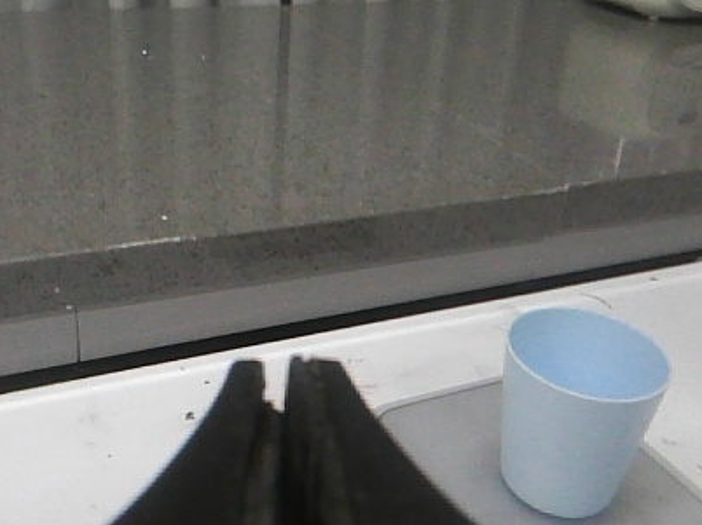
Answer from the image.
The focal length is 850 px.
What is the depth value of the point at (154, 402)? (Unit: centimeters)
Answer: 55.0 centimetres
how far apart the point at (444, 477) and the point at (479, 300)
(Unit: centimeters)
Answer: 25.7 centimetres
So how far away from us is the point at (479, 300) in this picture? (Unit: centimeters)
Answer: 69.8 centimetres
Tell me if the point at (444, 477) is farther away than the point at (163, 475). (Y/N)
Answer: Y
Say how far the point at (390, 316) is from the point at (449, 400). (Unit: centimeters)
Answer: 15.3 centimetres
delta depth the point at (390, 316) vs the point at (168, 449)? (Unit: centimeters)
Answer: 15.1 centimetres
i need the depth for the point at (449, 400)
(Unit: centimeters)
Answer: 51.9 centimetres
How far is the point at (154, 402) away from the point at (163, 475)? (Unit: centimeters)
Answer: 48.2 centimetres
